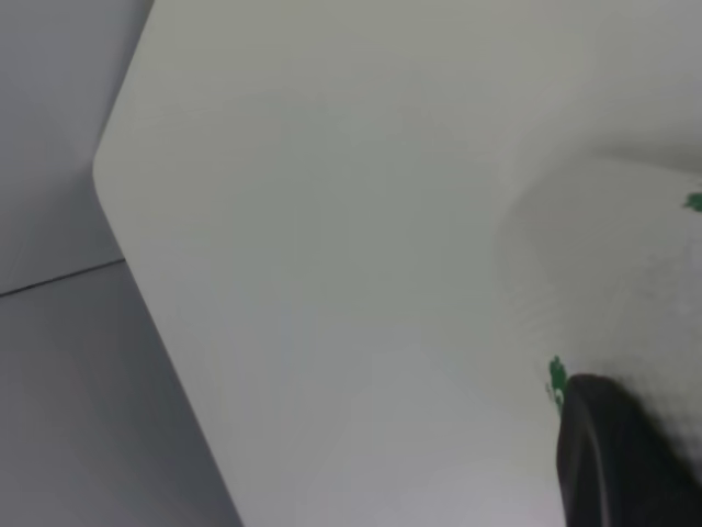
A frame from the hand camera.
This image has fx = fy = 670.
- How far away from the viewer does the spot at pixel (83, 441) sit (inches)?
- About 23.8 inches.
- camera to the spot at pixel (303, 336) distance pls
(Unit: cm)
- Around 38.3 centimeters.
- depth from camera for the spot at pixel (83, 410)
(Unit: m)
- Estimated at 0.618 meters.
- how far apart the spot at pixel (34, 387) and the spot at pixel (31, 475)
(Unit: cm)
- Roughly 7.9 centimeters.
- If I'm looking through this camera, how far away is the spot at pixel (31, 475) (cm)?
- 57.9 centimeters.
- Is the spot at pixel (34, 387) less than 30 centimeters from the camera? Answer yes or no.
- No.
